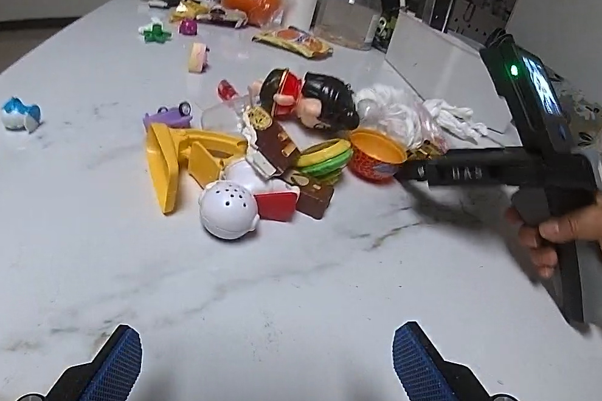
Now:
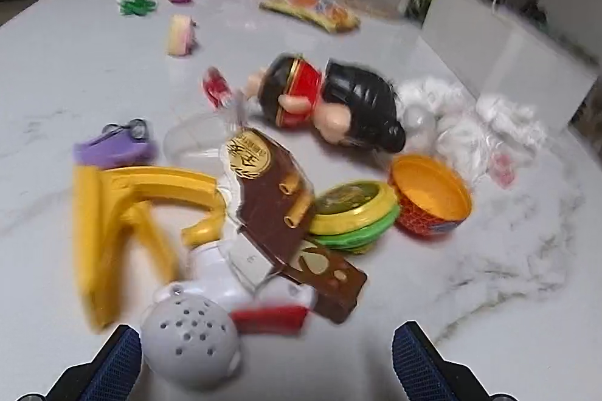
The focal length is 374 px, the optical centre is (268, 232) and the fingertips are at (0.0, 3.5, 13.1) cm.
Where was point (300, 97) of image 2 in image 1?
[287, 95]
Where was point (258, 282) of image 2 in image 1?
[269, 175]
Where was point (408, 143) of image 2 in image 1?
[361, 122]
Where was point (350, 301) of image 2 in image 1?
[324, 201]
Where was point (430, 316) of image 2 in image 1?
[379, 223]
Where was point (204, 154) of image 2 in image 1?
[225, 129]
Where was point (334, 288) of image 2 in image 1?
[313, 192]
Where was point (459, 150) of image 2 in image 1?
[394, 119]
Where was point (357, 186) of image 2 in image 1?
[325, 143]
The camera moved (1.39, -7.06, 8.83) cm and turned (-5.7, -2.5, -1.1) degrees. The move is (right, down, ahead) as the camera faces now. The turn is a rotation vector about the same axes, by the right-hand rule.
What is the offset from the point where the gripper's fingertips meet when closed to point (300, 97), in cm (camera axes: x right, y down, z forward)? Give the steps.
In image 1: (287, 95)
Lens distortion: too large to triangulate
Depth by eye ~ 20.3 cm
Right of the camera ~ 1.8 cm
Down from the camera ~ -7.7 cm
Offset = (right, down, depth) - fingertips = (1.8, -7.7, 20.3) - (0.0, 3.5, 13.1) = (1.8, -11.2, 7.2) cm
If I closed now, would that point be between the fingertips? no
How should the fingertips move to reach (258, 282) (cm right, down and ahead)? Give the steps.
In image 1: (269, 175)
Lens distortion: small
Corrected for the turn = (269, 175) rotated by (5.7, 2.5, 1.1) degrees = (287, 136)
Disparity in y = 136 - 282 = -146 px
Pixels from centre = 136 - 232 = -96 px
Depth = (focal length * move down - pixels from centre * move ahead) / disparity = (374 * (-7.06) - (-96) * 8.83) / (-146) = (-2640.44 - (-847.68)) / (-146) = -1792.76 / (-146) = 12.3 cm
Right of the camera = (x - centre x) * depth / focal length = (258 - 268) * 12.3 / 374 = -0.3 cm
Down from the camera = (y - centre y) * depth / focal length = (282 - 232) * 12.3 / 374 = 1.6 cm
Offset = (right, down, depth) - fingertips = (-0.3, 1.6, 12.3) - (0.0, 3.5, 13.1) = (-0.3, -1.9, -0.8) cm
If I closed now, would that point be between the fingertips? no
